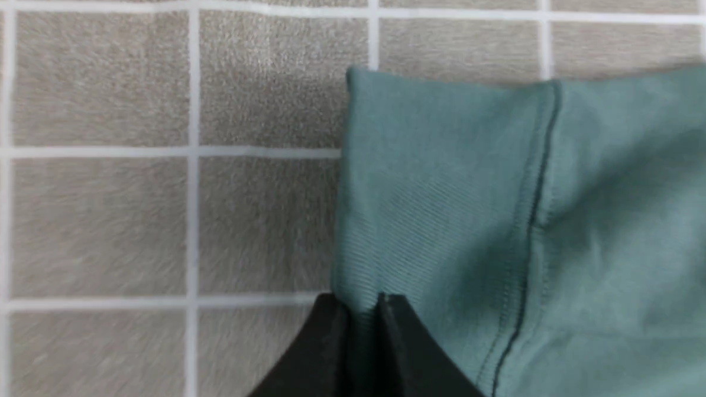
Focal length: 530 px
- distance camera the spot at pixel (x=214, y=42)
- 13 centimeters
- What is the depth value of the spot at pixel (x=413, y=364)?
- 8 centimeters
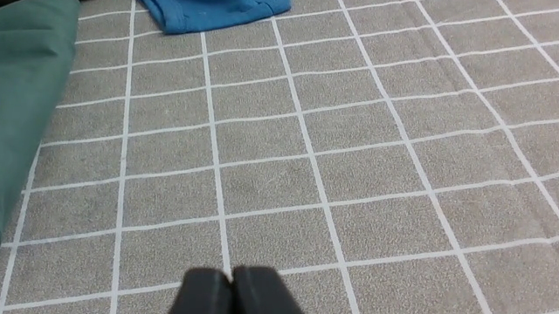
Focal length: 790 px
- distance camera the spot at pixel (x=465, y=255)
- 34 centimeters
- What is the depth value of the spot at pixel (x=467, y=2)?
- 52 centimeters
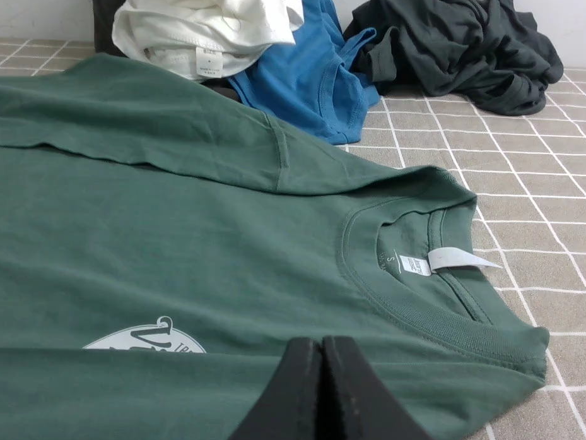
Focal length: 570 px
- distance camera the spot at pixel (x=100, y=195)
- 43 centimeters
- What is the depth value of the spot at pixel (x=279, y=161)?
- 48 centimeters
